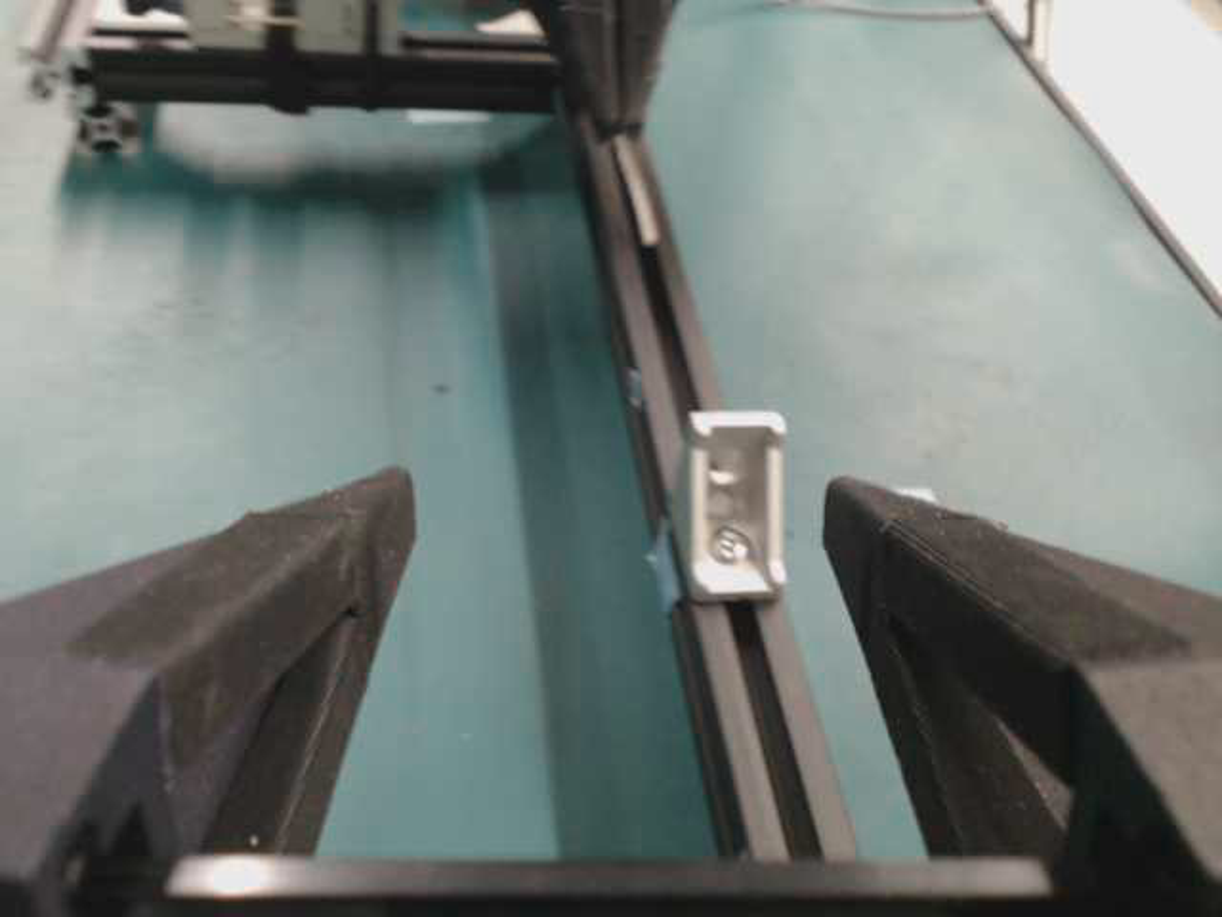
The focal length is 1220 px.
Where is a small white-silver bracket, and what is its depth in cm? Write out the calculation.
Location: (728, 501)
Edges: (728, 411), (728, 600)
Size in pixels = 600 - 411 = 189 px
Physical size: about 3.8 cm
Distance = focal length * physical size / size in pixels = 1220 * 3.8 / 189 = 24.5 cm
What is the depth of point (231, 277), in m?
0.361
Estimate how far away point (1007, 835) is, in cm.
12.3
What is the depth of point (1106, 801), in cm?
8.9
